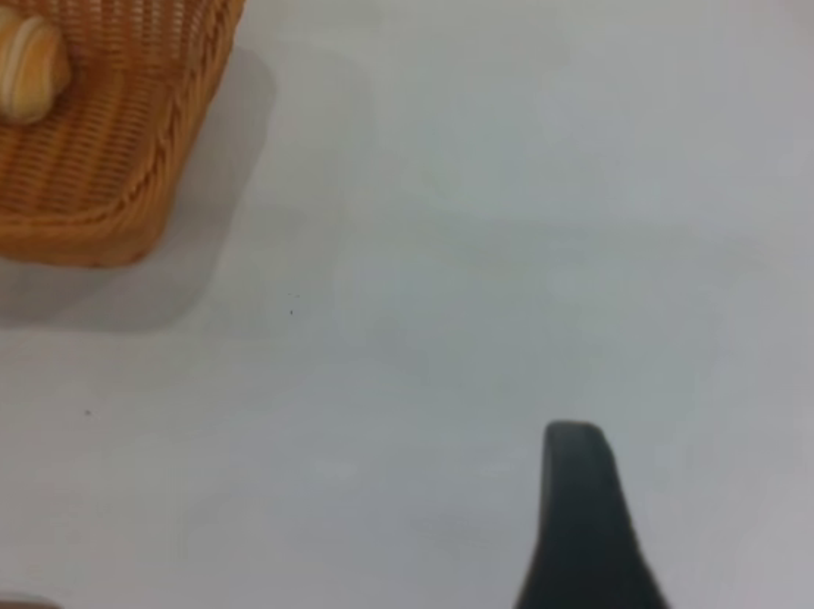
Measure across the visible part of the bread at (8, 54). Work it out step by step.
Physical size ~ 6.2 cm
Endpoints: (8, 8), (8, 121)
Size in pixels = 121 - 8 = 113 px
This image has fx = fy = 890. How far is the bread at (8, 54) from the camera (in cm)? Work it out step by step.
Depth = focal length * physical size / size in pixels = 890 * 6.2 / 113 = 48.8 cm
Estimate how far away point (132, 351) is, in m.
0.446
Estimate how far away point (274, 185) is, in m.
0.503
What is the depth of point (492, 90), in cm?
54.9
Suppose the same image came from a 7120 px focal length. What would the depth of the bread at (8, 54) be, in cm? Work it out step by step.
Depth = focal length * physical size / size in pixels = 7120 * 6.2 / 113 = 390.7 cm
